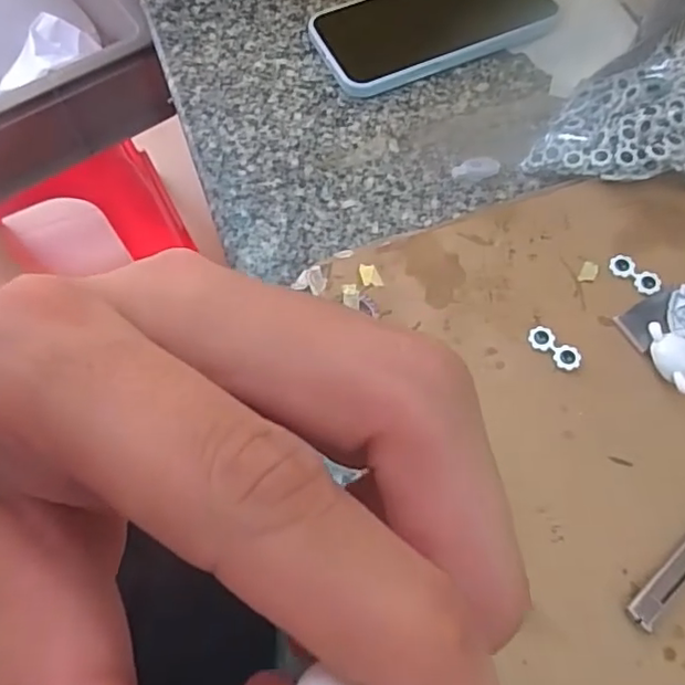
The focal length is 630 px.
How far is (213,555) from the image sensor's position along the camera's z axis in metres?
0.08

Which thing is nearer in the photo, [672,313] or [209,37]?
[672,313]

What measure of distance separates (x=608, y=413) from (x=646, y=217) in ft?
0.39

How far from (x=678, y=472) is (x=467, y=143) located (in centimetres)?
21.3

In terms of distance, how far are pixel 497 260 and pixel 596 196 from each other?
0.07m

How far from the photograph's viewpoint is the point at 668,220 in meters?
0.35

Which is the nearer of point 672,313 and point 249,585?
point 249,585

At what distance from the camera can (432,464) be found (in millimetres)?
87

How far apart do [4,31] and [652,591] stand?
2.783 ft

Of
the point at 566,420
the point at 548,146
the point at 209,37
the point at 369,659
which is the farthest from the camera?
the point at 209,37

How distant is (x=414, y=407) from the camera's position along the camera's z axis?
8.6cm

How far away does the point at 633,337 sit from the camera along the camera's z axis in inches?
12.71

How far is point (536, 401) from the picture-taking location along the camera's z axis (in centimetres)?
31.6

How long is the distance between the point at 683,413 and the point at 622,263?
8.1 cm

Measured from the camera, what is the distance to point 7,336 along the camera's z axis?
3.38 inches

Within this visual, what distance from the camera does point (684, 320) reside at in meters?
0.33

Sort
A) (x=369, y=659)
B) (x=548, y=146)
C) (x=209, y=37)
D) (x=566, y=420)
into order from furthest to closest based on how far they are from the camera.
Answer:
1. (x=209, y=37)
2. (x=548, y=146)
3. (x=566, y=420)
4. (x=369, y=659)

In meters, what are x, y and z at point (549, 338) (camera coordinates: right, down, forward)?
(0.102, -0.005, 0.323)

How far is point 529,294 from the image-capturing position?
1.100 ft

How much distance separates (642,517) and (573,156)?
19.3 centimetres

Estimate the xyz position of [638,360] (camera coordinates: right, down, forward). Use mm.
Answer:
(144, 6, 323)

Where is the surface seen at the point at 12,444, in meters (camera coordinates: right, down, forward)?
(-0.045, 0.013, 0.087)
